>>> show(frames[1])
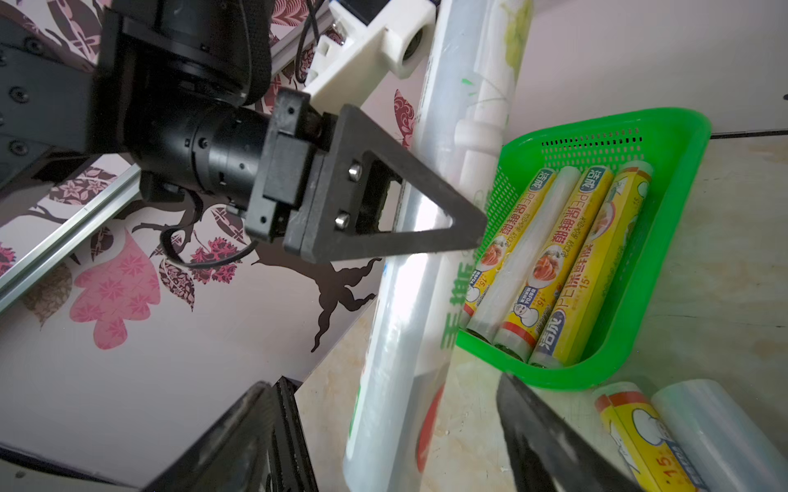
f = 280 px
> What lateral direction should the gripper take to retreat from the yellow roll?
left
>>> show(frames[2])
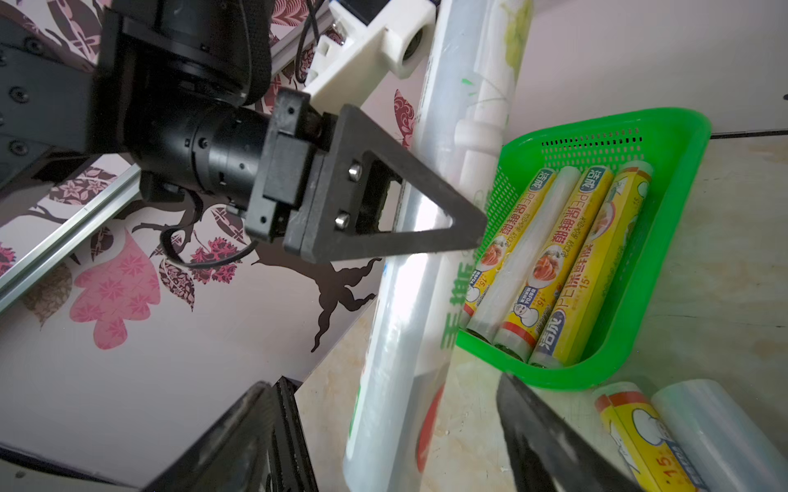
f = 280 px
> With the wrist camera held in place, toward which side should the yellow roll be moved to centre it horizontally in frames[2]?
left
